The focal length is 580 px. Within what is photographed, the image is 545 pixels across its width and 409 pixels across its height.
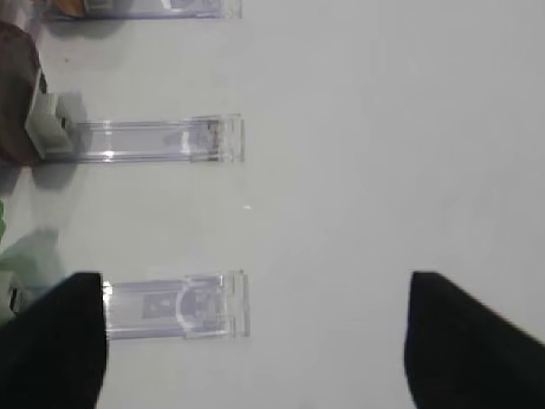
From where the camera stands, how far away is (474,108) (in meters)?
0.43

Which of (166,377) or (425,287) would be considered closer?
(425,287)

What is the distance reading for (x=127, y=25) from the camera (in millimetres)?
474

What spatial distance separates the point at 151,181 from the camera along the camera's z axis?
39.5cm

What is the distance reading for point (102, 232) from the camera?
1.227ft

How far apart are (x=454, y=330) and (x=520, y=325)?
0.28 meters

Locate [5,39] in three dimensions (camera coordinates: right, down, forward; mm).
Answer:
(-160, -99, 342)

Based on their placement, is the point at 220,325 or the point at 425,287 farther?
the point at 220,325

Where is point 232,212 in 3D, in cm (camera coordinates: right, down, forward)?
(-2.7, 0.5, 38.3)

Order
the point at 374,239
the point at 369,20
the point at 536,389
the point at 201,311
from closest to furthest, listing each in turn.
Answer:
1. the point at 536,389
2. the point at 201,311
3. the point at 374,239
4. the point at 369,20

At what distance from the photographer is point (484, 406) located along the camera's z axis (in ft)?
0.29

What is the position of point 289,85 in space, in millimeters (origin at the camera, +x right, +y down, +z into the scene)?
(13, -91, 441)

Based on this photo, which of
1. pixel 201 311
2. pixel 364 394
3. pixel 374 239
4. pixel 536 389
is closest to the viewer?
pixel 536 389

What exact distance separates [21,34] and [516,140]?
34.1 cm

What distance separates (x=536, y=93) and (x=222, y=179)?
24.2 cm

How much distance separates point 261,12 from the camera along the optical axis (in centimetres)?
48.2

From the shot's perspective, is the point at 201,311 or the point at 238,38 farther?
the point at 238,38

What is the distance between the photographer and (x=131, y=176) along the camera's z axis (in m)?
0.40

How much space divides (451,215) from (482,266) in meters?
0.04

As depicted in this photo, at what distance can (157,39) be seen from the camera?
466 millimetres

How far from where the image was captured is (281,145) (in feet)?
1.35

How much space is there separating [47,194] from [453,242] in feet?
0.88

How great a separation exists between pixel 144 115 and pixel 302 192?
133mm
